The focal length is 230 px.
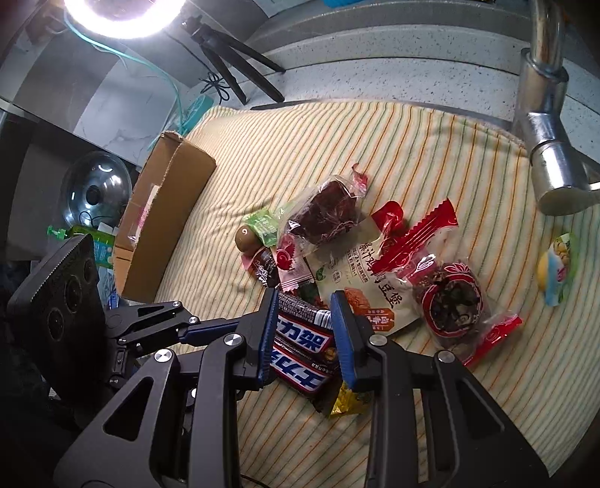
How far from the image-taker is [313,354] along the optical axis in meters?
0.13

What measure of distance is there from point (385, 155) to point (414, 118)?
0.04 m

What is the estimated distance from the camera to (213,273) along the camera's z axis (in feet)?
0.78

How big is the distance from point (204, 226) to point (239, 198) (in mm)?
63

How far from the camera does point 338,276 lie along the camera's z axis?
0.14 m

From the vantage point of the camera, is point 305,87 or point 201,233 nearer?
point 201,233

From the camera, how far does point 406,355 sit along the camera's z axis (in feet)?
0.22

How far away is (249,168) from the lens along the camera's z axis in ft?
0.81

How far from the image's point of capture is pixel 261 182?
22.8 centimetres

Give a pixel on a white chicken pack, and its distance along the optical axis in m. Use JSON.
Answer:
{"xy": [360, 270], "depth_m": 0.133}

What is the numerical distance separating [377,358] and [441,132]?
0.16 meters

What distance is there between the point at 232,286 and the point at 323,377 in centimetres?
12.5

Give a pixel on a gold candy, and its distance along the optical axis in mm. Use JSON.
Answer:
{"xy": [347, 404], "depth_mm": 108}

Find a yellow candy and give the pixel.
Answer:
[557,267]

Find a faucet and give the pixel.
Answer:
(548,113)

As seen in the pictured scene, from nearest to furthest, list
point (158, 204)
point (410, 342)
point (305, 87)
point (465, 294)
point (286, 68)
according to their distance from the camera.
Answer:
point (465, 294) < point (410, 342) < point (158, 204) < point (305, 87) < point (286, 68)

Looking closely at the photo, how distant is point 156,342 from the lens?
136mm

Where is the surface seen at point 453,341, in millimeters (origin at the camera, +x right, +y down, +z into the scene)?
(78, 53, 90)

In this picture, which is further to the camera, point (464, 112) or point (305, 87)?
point (305, 87)

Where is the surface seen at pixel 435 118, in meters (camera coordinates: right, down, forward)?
(0.104, -0.092, 0.139)

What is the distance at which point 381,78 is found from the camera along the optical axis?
0.23 metres

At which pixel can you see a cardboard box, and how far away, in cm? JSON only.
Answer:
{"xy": [161, 222], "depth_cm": 26.5}
